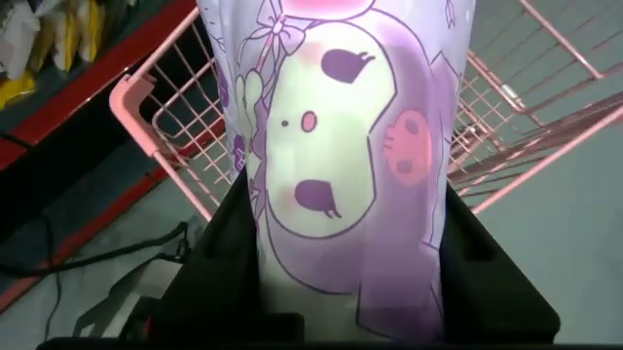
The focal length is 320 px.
I need to know: is point <120, 325> nearer the camera than point <103, 182> is?
A. No
B. Yes
=> B. Yes
Tell me the distance from the viewpoint to point <78, 214>.
A. 127.0 inches
B. 38.6 inches
C. 70.0 inches
D. 230.5 inches
=> B. 38.6 inches
Work out whether point <153, 268> or point <615, 22> is the more distant one.
A. point <153, 268>
B. point <615, 22>
=> B. point <615, 22>
